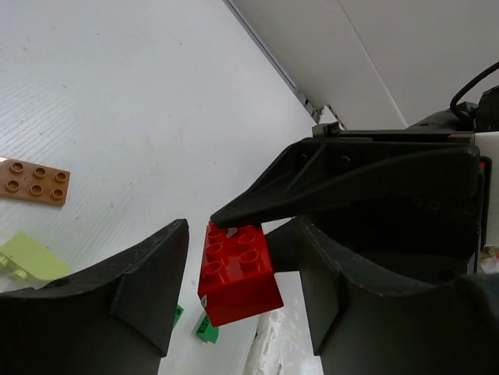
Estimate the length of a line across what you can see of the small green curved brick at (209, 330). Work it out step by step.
Real span ≈ 2.3 cm
Opposite edges: (200, 325), (218, 335)
Apparent span = √((218 - 200)² + (335 - 325)²) = 21 px
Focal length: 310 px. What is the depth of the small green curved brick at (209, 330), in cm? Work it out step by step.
Distance from the camera = focal length · real span / apparent span = 310 · 2.3 / 21 = 34.0 cm
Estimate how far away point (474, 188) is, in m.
0.128
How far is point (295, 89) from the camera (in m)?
0.690
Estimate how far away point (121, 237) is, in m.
0.304
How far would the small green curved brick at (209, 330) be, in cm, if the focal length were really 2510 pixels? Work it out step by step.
Distance from the camera = focal length · real span / apparent span = 2510 · 2.3 / 21 = 274.9 cm
